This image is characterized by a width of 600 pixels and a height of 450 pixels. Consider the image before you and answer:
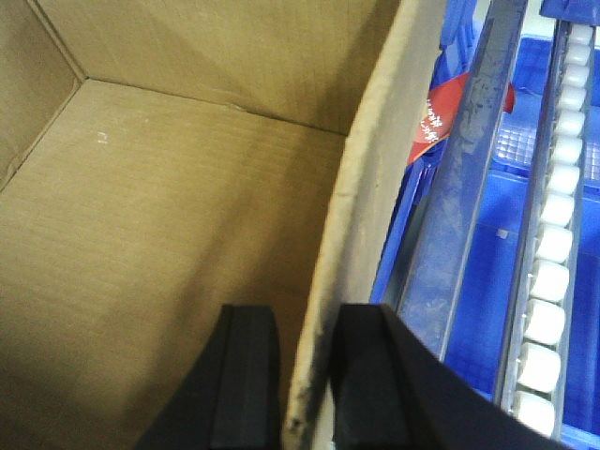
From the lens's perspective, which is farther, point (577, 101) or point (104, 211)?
point (577, 101)

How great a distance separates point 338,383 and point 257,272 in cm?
20.0

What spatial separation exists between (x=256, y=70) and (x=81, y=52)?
154 mm

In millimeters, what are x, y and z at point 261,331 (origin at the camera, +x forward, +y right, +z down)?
(96, -8, 25)

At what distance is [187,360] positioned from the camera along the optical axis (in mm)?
268

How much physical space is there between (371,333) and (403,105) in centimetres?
7.0

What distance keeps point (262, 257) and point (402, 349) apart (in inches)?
8.41

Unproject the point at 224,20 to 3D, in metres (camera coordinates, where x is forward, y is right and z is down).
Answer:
(0.280, -0.045, -0.114)

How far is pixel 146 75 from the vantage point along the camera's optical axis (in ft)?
1.181

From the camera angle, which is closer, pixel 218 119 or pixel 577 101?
pixel 218 119

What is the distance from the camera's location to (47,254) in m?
0.315

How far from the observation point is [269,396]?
8.1cm

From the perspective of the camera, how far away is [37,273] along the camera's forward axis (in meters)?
0.308

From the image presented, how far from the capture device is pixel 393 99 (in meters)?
0.115

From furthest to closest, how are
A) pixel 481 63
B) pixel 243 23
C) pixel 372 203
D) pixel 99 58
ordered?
pixel 481 63, pixel 99 58, pixel 243 23, pixel 372 203

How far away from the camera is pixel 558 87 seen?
496 mm

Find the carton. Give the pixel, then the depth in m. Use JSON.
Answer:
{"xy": [141, 234], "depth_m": 0.316}

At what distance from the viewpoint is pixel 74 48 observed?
0.364 metres
